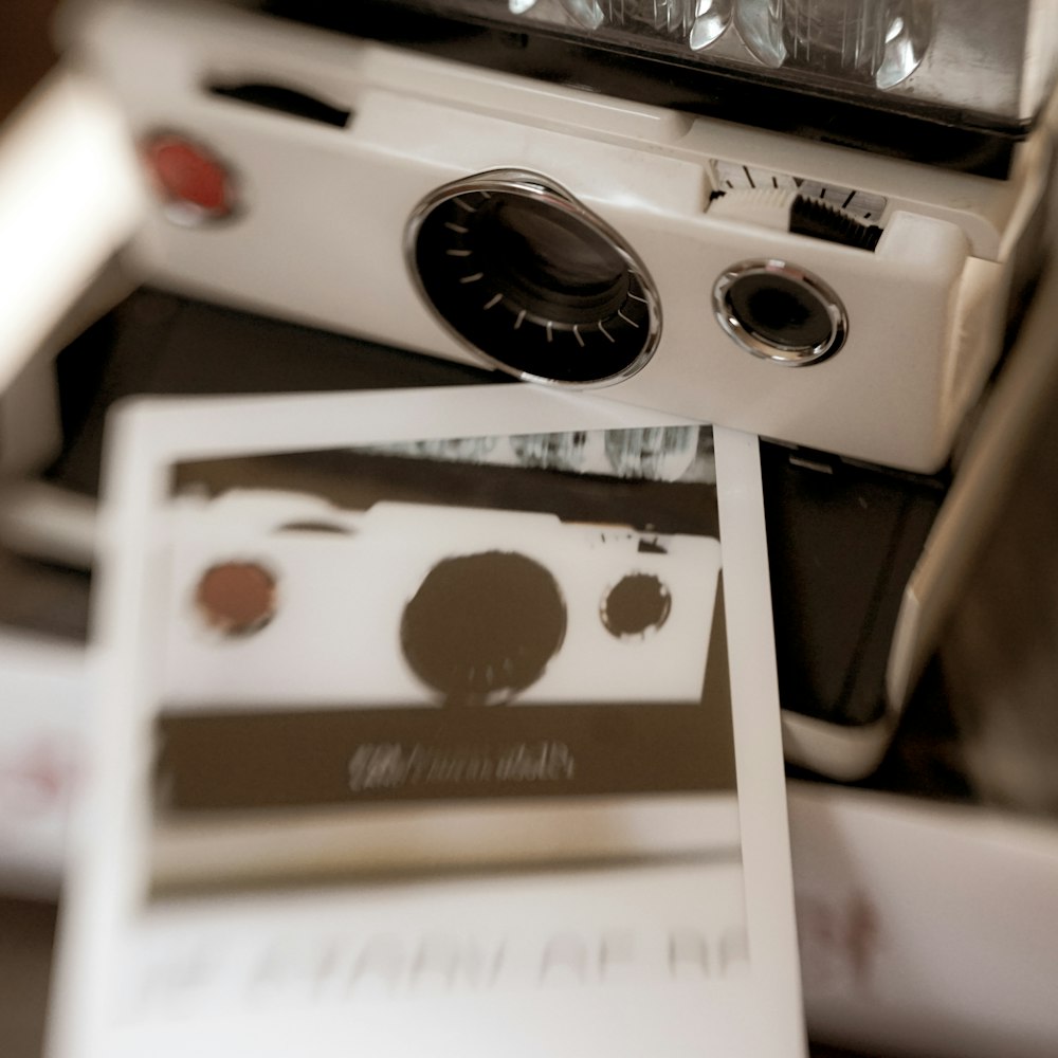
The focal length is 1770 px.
more distant: the chrome viewfinder ring or pixel <3, 164> = pixel <3, 164>
more distant: pixel <1006, 579> or pixel <649, 270> = pixel <1006, 579>
camera range to the camera lens at <534, 280> (cm) = 22.8
lens-to-red shutter button distance (cm) = 22.3
viewer distance to pixel <215, 805> (cm) = 21.3
est. distance the red shutter button at <188, 179> to the camera lens at <534, 280> (cm) = 4.6
